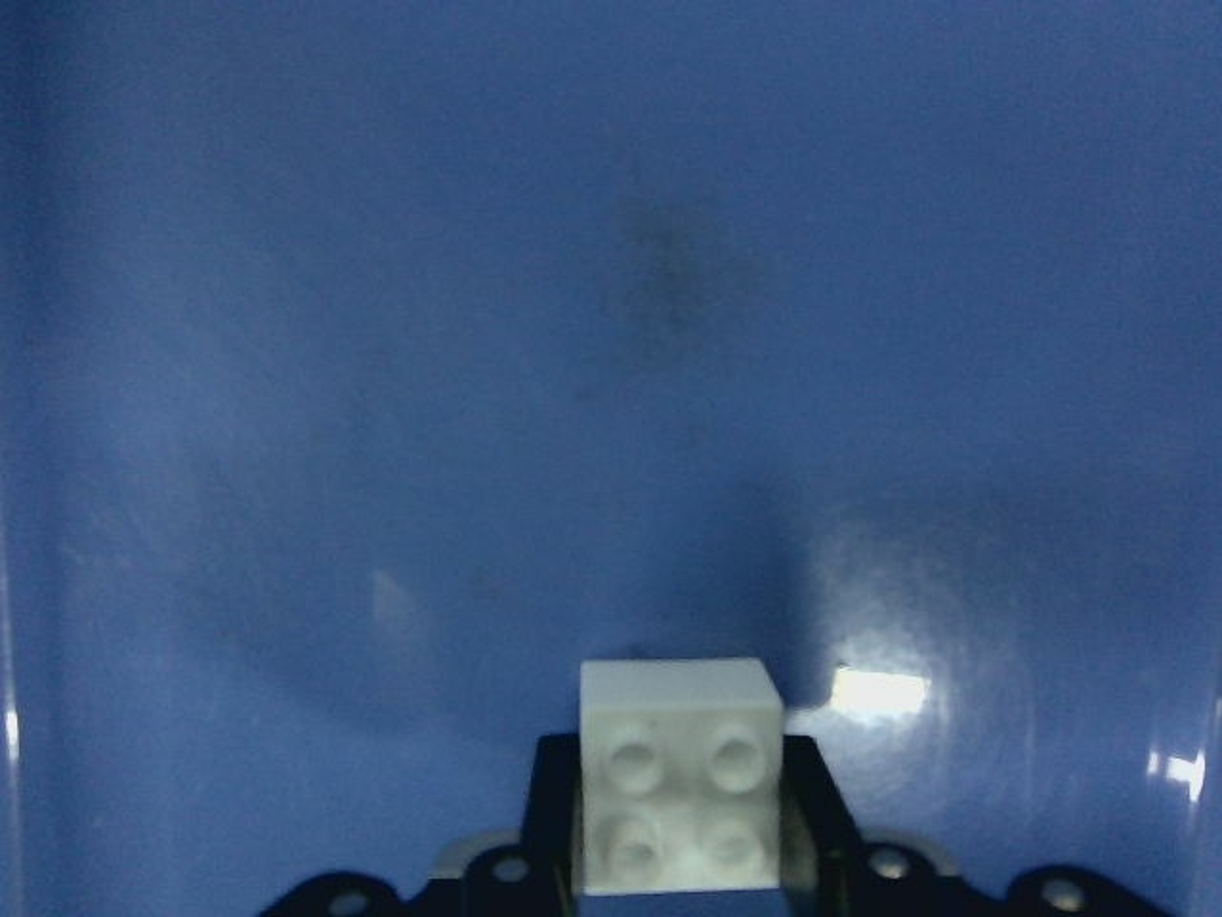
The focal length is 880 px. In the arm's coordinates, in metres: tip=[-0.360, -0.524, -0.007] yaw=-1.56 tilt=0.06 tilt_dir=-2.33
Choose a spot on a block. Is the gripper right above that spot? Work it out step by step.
Block: pixel (680, 734)
Going straight down, the gripper lands at: (684, 778)
Gap right in the picture ≈ -0.004 m
Gap up in the picture ≈ 0.019 m
Picture right, in the arm's axes = (cos(yaw), sin(yaw)) = (cos(-1.56), sin(-1.56)) = (0.011, -1.000)
Picture up, in the arm's axes = (-sin(yaw), cos(yaw)) = (1.000, 0.011)
Move = gap right × picture right + gap up × picture up = -0.004 × (0.011, -1.000) + 0.019 × (1.000, 0.011) = (0.019, 0.004) m
Goal = tip + move = (-0.360, -0.524) + (0.019, 0.004) = (-0.341, -0.520) m
Distance to move = √(0.019² + 0.004²) = 0.019 m
Lined up (within 0.02 m)? 0.019 < 0.02, so yes
